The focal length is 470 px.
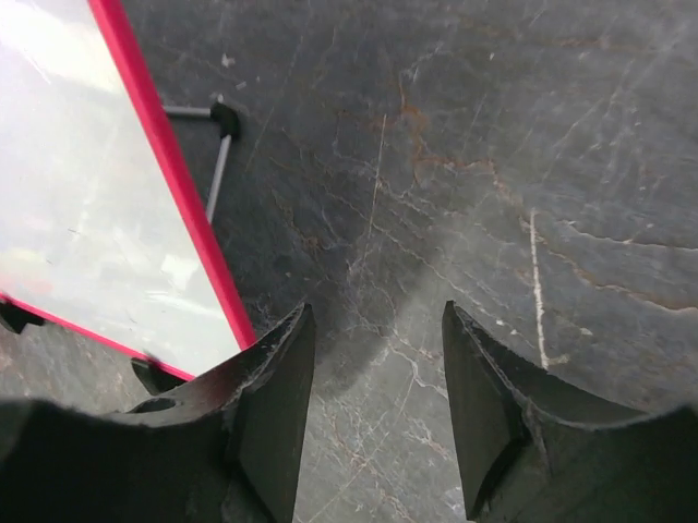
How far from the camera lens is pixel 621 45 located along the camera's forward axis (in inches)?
7.33

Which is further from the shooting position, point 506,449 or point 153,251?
point 153,251

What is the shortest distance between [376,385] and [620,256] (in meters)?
0.122

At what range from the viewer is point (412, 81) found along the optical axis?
0.232 meters

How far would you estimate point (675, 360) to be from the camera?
0.167 meters

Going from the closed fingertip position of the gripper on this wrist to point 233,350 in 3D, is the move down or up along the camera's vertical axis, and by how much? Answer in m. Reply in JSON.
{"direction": "down", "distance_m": 0.020}

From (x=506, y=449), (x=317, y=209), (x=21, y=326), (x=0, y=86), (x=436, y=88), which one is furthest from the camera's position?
(x=21, y=326)

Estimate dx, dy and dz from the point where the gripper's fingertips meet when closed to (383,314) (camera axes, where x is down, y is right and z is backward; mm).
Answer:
(8, 7, -79)

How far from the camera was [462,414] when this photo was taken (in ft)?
0.354

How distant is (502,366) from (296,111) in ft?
0.696

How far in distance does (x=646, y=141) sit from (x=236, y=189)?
211 mm

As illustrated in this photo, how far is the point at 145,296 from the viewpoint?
0.704ft

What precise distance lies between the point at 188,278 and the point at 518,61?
0.169 metres

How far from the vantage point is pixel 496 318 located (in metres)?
0.201

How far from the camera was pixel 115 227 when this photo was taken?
18.7 cm

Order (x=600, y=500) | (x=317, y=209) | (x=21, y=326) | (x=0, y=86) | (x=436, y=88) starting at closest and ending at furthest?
1. (x=600, y=500)
2. (x=0, y=86)
3. (x=436, y=88)
4. (x=317, y=209)
5. (x=21, y=326)

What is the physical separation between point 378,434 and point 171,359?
111 millimetres

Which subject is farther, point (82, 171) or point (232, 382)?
point (82, 171)

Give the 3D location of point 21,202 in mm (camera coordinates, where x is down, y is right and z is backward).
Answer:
(-27, -147, -222)

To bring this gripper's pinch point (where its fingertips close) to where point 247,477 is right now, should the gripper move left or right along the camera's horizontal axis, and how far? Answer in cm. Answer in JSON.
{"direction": "left", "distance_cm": 2.6}

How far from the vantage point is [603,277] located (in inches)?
7.14

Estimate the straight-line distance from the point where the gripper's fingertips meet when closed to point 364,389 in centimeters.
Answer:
9.1

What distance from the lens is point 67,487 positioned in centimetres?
4.2

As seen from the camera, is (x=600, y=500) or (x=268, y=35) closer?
(x=600, y=500)

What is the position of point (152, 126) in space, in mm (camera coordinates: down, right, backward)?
(-38, -56, -139)

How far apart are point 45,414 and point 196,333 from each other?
176 mm

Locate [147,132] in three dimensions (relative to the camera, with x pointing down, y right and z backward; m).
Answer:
(-0.038, -0.058, -0.141)
